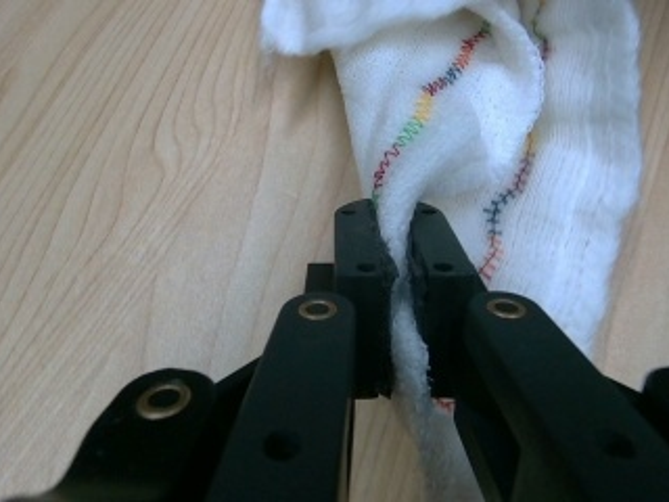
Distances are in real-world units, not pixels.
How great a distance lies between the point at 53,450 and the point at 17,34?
0.521 feet

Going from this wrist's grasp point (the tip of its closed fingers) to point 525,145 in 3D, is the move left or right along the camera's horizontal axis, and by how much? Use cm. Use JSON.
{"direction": "right", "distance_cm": 4.4}

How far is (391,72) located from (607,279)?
80 mm

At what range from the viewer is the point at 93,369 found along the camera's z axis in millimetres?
127

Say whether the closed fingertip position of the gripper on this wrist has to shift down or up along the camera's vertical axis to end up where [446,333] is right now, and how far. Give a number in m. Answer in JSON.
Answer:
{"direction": "down", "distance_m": 0.020}

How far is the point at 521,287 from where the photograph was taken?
10.7 centimetres

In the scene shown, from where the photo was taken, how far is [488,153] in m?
0.119

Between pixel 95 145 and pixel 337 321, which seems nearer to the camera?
pixel 337 321

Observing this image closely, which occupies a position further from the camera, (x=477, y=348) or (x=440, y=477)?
(x=440, y=477)

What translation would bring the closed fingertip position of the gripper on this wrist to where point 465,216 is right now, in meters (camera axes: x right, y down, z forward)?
(0.025, -0.005, 0.011)

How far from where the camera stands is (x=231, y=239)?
0.453ft

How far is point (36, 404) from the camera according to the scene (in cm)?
12.5

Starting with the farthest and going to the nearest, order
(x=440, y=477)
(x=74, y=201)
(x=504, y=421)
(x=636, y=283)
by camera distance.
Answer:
(x=74, y=201) → (x=636, y=283) → (x=440, y=477) → (x=504, y=421)

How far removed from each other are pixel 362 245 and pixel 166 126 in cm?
10.0

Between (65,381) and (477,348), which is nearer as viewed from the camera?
(477,348)

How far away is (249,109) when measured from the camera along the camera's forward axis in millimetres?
156

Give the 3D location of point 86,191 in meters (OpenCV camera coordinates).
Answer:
(-0.080, -0.019, 0.150)

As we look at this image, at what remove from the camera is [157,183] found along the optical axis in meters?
0.149

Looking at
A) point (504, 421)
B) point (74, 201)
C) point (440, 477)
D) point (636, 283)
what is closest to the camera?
point (504, 421)

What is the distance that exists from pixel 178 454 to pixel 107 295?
0.318ft

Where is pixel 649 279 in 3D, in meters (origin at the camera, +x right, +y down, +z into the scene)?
(0.087, 0.008, 0.120)

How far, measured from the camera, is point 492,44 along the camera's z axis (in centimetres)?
13.3

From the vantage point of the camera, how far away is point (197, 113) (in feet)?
0.518

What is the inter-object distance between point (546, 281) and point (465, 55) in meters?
0.070

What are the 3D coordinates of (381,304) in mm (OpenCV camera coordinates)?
(9, 10, 84)

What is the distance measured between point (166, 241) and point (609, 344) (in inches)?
5.02

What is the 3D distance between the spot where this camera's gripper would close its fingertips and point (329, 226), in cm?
3.1
